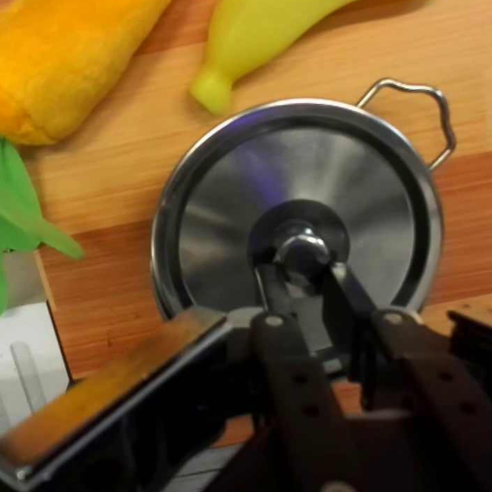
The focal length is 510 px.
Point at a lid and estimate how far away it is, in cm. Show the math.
Position in the image: (305, 164)
Edge pixels: (158, 210), (438, 201)
Apparent span = √((438 - 158)² + (210 - 201)²) = 280 px
True span ≈ 9.5 cm
Distance = focal length · true span / apparent span = 510 · 9.5 / 280 = 17.3 cm
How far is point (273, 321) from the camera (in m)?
0.125
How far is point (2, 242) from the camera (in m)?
0.193
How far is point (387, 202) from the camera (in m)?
0.175
